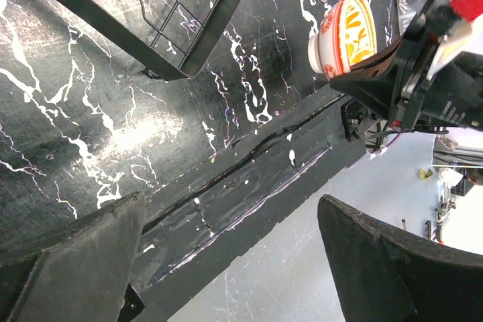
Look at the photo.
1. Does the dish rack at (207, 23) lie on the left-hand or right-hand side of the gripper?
I'd say left.
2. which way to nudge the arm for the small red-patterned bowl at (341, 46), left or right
Right.
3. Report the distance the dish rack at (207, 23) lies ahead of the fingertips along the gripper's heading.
About 0.21 m.
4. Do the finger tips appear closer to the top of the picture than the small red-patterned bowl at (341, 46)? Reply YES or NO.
NO.
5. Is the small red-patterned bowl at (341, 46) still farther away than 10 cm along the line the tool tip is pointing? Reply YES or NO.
YES
